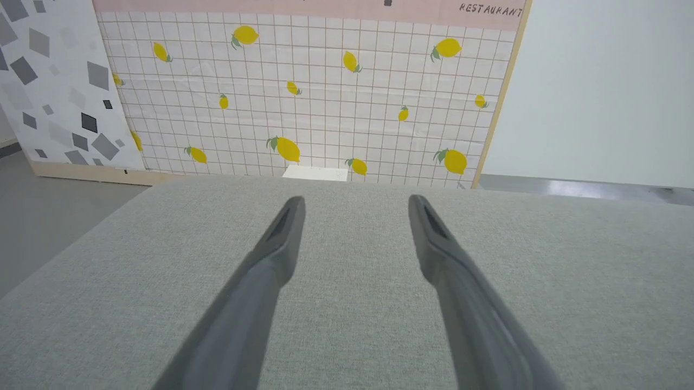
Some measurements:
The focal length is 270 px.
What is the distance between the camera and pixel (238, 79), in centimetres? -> ~87.2 centimetres
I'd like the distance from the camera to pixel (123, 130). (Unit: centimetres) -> ~99.0 centimetres
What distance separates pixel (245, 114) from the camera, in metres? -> ~0.930 metres
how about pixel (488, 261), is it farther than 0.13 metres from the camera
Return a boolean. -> true
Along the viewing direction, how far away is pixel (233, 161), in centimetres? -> ~102.7 centimetres
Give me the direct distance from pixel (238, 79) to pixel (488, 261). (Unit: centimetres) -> ~88.4 centimetres
